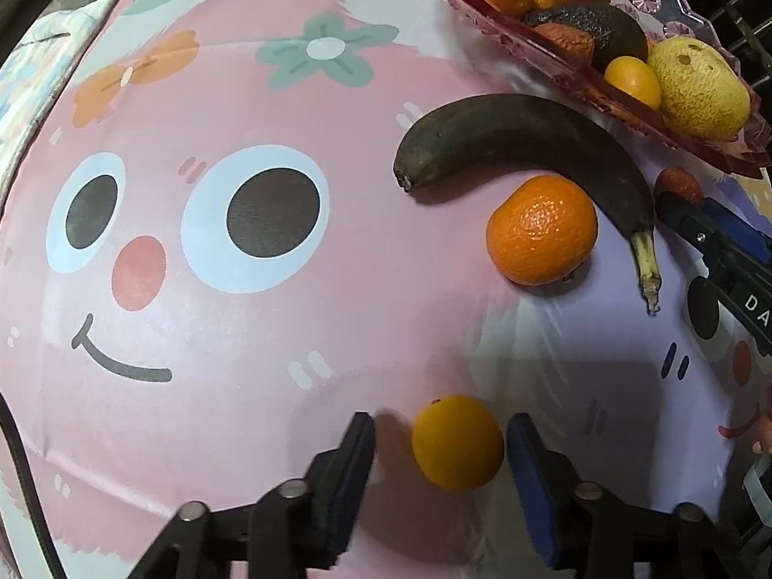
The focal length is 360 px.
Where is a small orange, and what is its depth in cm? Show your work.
Position in the image: (457, 441)
Edges: (413, 455), (501, 431)
Size in the image = √((501 − 413)² + (455 − 431)²) = 91 px
True size ≈ 3.1 cm
Depth = focal length × true size ÷ size in the image = 360 × 3.1 ÷ 91 = 12.3 cm
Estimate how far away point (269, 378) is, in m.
0.125
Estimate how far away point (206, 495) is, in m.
0.114
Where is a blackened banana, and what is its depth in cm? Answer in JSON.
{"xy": [525, 141], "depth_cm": 13.2}
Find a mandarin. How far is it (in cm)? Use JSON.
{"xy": [541, 230], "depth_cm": 11.2}
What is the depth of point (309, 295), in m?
0.131
